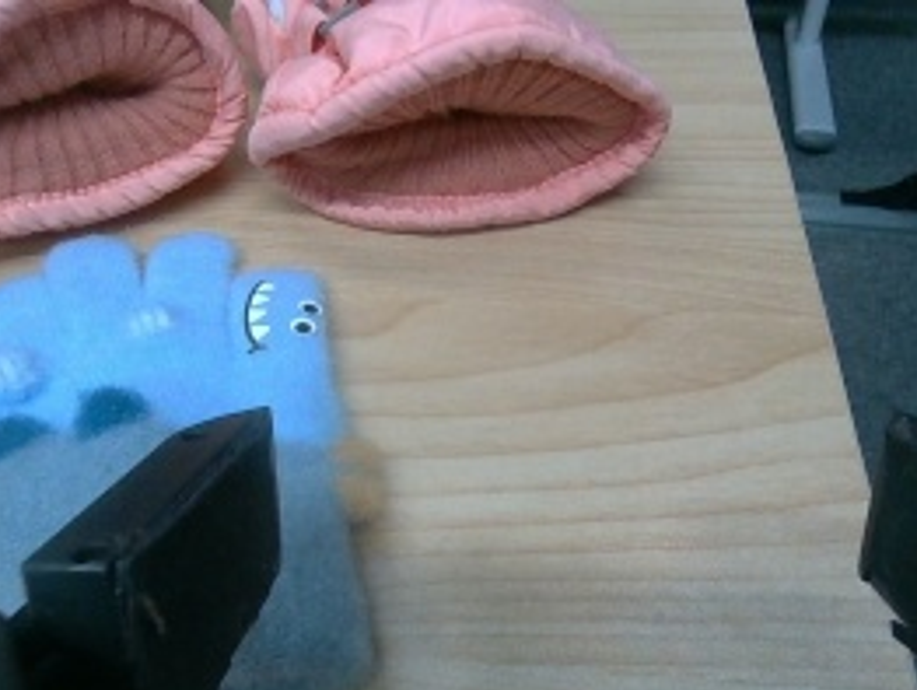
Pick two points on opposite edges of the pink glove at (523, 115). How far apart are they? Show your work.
Physical size ≈ 10.0 cm
Endpoints: (257, 115), (670, 115)
Size in pixels = 670 - 257 = 413 px
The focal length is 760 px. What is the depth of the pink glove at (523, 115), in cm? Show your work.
Depth = focal length * physical size / size in pixels = 760 * 10.0 / 413 = 18.4 cm
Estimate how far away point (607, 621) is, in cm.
12.7
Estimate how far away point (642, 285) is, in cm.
18.1
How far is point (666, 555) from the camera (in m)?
0.135
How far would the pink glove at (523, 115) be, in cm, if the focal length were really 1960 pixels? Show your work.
Depth = focal length * physical size / size in pixels = 1960 * 10.0 / 413 = 47.5 cm
